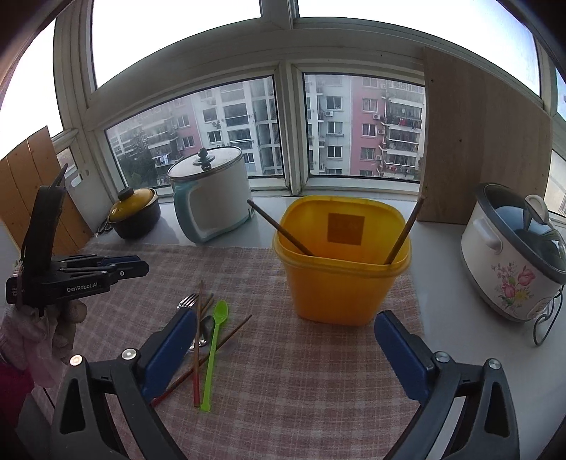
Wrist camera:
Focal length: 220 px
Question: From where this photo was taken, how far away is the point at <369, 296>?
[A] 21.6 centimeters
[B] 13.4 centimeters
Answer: A

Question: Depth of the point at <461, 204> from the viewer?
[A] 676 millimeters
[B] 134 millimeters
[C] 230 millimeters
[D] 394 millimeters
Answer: D

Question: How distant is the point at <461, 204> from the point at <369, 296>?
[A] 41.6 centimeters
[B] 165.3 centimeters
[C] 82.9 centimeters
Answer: A

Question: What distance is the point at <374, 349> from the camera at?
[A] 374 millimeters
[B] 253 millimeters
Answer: B

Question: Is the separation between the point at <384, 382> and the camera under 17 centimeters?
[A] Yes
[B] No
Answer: B

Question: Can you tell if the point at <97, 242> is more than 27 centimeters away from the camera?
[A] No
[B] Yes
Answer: B

